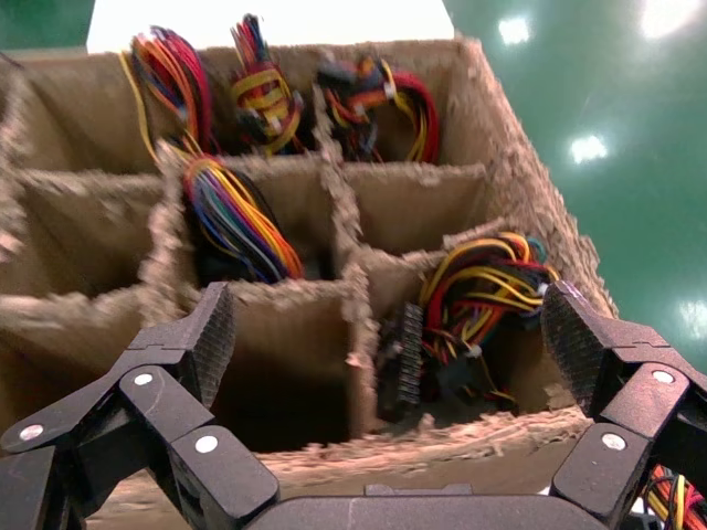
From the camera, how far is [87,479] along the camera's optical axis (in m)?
0.091

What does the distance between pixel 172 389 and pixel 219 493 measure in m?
0.030

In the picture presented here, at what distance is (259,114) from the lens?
0.989ft

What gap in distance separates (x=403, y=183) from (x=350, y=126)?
6.0cm

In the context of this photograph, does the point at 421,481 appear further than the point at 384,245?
No

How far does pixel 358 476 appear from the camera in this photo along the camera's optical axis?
0.177 m

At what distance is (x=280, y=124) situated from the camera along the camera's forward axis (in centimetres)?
31.2

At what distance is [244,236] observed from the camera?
24.2 cm

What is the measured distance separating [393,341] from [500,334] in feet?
0.246

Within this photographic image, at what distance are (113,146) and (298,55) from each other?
0.151m

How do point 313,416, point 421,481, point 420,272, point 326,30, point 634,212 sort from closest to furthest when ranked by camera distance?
point 421,481, point 420,272, point 313,416, point 326,30, point 634,212

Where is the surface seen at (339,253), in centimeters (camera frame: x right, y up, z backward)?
(-0.8, 0.6, -26.9)

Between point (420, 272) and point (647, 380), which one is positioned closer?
point (647, 380)

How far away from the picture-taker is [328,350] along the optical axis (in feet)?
0.982

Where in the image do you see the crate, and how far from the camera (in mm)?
(414,443), 186 mm

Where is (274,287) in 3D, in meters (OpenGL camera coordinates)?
(-0.040, -0.011, -0.241)

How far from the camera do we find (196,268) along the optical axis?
28.4 cm

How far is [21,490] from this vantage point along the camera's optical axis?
72mm
